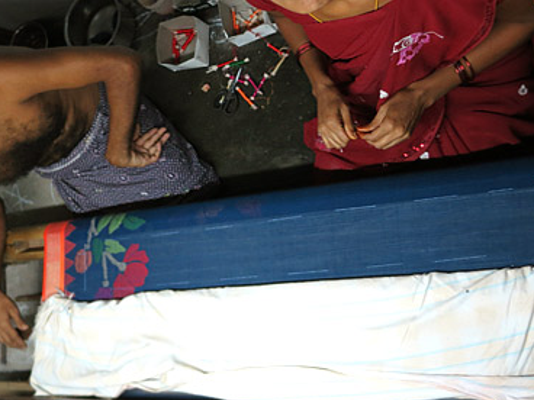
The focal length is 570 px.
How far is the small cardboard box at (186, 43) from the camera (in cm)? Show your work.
Edge pixels: (182, 15), (182, 71)
Physical span: about 27.0 cm
Span in the image = 71 - 15 = 56 px
Distance = focal length * physical span / span in the image = 570 * 27.0 / 56 = 274.8 cm
